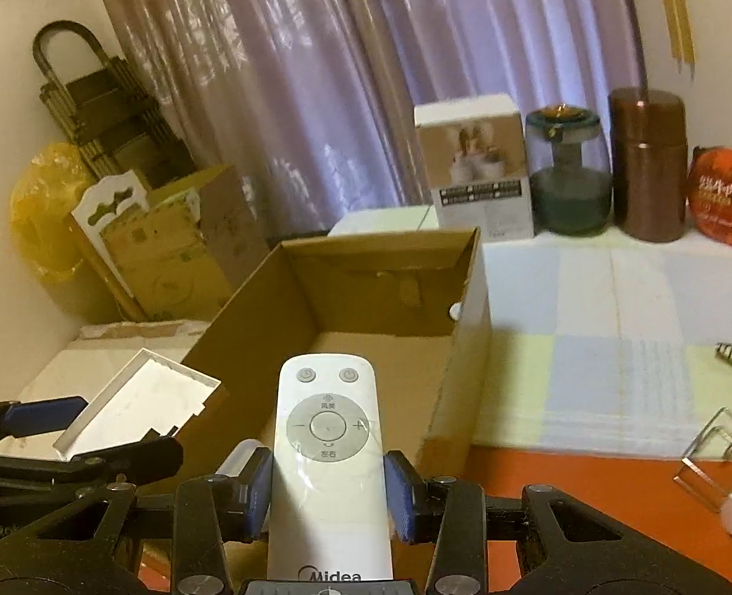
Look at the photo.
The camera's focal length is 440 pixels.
- distance from camera to the spot at pixel 181,532?
- 6 centimetres.
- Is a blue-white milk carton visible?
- Nope.
- which is deeper the spot at pixel 301,427 or the open cardboard box located at 454,395
If it isn't there, say skip.
- The open cardboard box located at 454,395.
